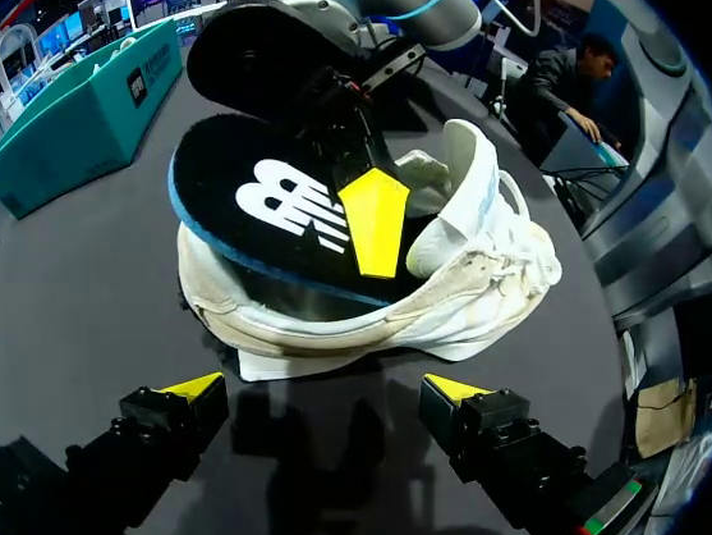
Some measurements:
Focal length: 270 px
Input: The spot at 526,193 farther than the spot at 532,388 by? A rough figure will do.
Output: That's about 12 cm.
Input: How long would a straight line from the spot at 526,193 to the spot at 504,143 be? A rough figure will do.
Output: It comes to 12 cm.
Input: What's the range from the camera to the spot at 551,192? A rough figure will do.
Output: It's roughly 34 cm from the lens.
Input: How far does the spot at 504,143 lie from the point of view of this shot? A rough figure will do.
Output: I'd say 37 cm.
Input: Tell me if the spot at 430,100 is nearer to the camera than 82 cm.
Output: yes
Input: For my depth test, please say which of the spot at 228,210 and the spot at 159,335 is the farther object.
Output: My answer is the spot at 159,335.
